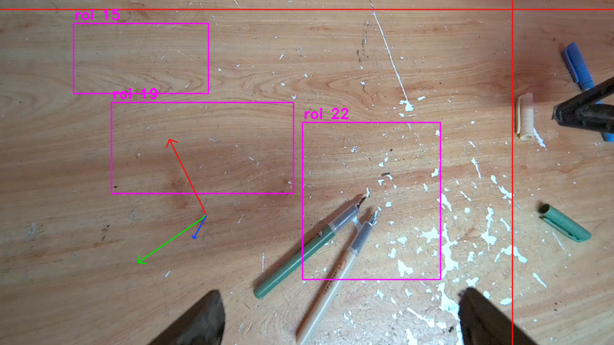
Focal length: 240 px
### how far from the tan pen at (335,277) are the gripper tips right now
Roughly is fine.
12 cm

